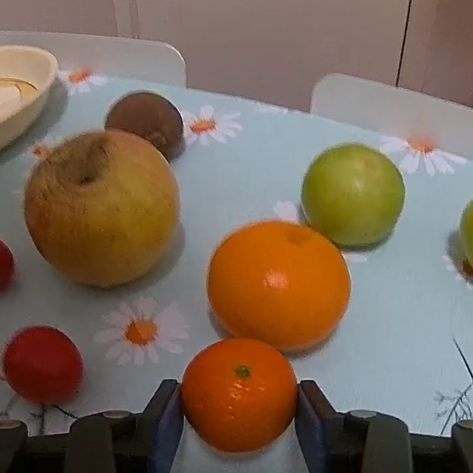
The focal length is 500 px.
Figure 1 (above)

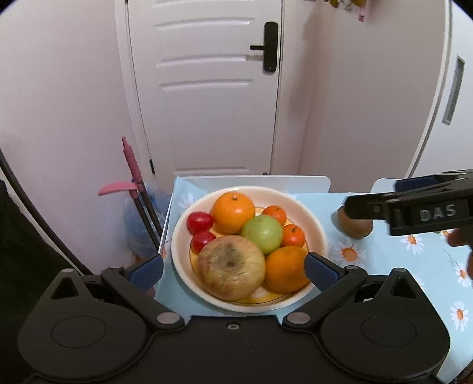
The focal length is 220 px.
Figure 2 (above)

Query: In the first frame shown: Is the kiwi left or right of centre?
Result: left
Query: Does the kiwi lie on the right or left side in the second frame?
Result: right
